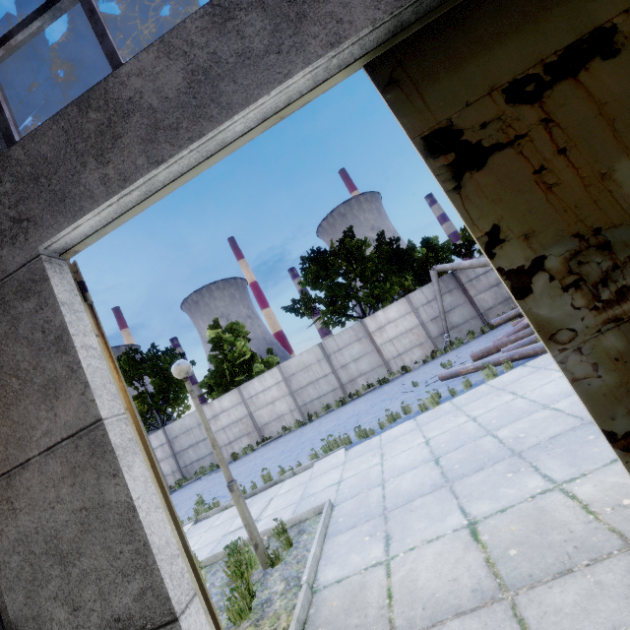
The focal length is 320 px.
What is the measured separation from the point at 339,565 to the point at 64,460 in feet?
11.2

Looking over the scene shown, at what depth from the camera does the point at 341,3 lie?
6.82 ft

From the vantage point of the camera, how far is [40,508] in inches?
85.6

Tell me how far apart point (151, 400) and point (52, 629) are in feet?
86.3

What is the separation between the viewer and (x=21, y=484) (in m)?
2.22

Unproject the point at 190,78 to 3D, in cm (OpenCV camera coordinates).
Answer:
(-89, -169, 225)

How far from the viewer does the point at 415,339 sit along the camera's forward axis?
59.0 feet

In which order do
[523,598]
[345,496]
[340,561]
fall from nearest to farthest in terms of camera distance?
[523,598]
[340,561]
[345,496]

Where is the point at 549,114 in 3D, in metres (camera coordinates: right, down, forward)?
(1.48, -1.26, 1.98)

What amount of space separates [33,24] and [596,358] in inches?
194

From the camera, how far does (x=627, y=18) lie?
6.39 ft

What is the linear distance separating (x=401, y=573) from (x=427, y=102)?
4.27 meters

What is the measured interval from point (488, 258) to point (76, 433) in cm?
298

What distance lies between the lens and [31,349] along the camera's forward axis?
230 centimetres

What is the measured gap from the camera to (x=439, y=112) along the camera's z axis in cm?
211

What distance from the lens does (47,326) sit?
7.52 feet

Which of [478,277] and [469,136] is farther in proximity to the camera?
[478,277]

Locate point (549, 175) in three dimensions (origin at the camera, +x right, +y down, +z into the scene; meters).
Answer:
(1.45, -0.86, 1.95)

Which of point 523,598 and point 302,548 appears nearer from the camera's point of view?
point 523,598

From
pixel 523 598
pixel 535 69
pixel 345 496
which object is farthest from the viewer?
pixel 345 496

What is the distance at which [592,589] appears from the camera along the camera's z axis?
2211 mm

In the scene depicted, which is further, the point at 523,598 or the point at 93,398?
the point at 523,598

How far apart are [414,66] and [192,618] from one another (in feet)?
12.9
